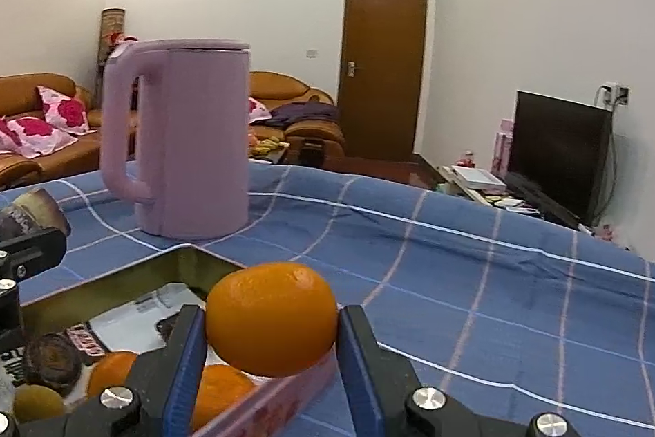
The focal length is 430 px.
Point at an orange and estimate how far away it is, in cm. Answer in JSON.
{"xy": [269, 315], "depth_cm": 11.0}
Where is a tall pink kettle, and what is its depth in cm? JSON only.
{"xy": [188, 190], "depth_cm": 44.9}
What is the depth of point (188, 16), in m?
4.13
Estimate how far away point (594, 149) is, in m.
1.23
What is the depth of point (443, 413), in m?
0.07
